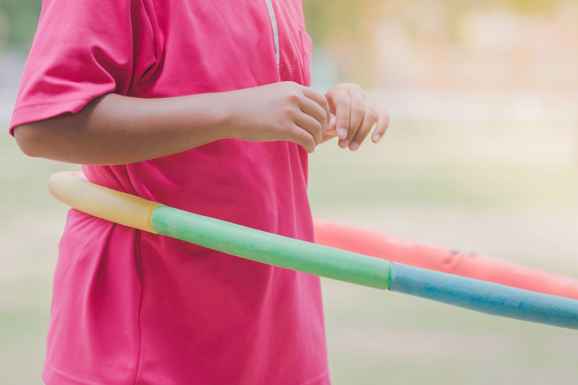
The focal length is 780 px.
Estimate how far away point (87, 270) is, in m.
0.683
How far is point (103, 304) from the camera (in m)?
0.680
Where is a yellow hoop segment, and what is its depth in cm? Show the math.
Location: (102, 200)
Endpoints: (48, 180), (149, 219)
Apparent size = sqrt((149 - 48)**2 + (219 - 180)**2) = 108 px
Physical size ~ 9.5 cm
Depth = focal length * physical size / apparent size = 780 * 9.5 / 108 = 68.6 cm
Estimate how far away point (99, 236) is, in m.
0.696
